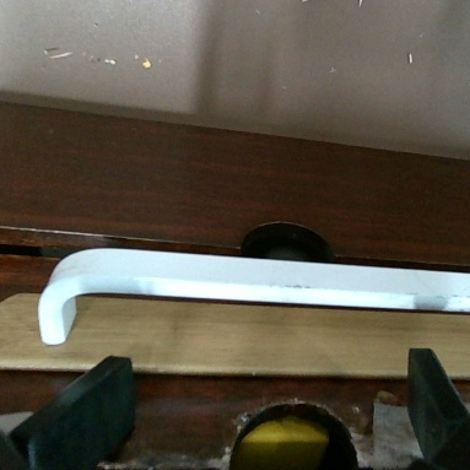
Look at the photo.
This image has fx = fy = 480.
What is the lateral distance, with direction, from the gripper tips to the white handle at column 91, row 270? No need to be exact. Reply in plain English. The horizontal offset in the image from the tool tip to the white handle at column 91, row 270 is 5 centimetres left.
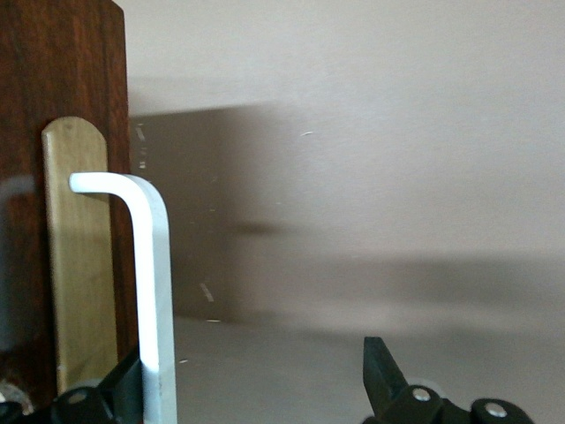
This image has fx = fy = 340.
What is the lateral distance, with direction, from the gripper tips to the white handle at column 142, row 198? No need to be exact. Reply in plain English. The horizontal offset in the image from the tool tip to the white handle at column 142, row 198 is 4 centimetres left.
